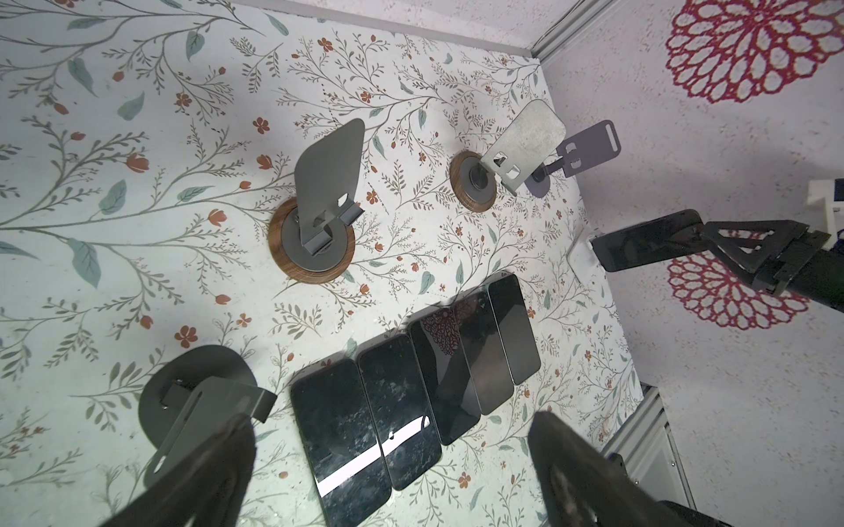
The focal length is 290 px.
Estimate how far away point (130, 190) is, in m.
0.26
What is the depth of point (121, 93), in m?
0.27
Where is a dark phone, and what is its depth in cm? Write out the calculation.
Position in the image: (435, 335)
Endpoints: (428, 315), (463, 433)
Apparent span = √((463 − 428)² + (433 − 315)²) = 123 px
Physical span ≈ 14.7 cm
Distance = focal length × physical span / apparent span = 290 × 14.7 / 123 = 34.7 cm
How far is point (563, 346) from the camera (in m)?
0.51
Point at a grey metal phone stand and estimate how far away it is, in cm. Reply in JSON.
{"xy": [203, 388], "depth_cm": 17.8}
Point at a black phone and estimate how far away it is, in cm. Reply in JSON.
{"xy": [473, 310], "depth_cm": 41.2}
